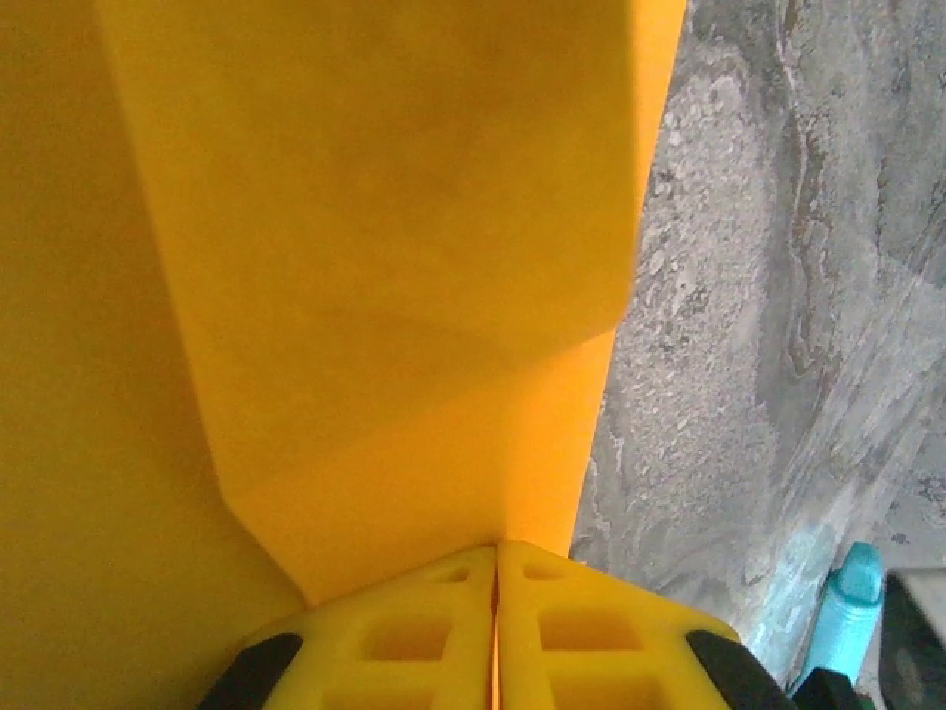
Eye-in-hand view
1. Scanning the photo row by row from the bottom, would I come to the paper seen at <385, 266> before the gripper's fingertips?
No.
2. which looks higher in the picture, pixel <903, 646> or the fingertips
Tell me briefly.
The fingertips are higher in the picture.
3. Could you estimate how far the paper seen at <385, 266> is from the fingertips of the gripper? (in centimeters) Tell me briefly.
From the fingertips, the distance to the paper seen at <385, 266> comes to 5.6 cm.
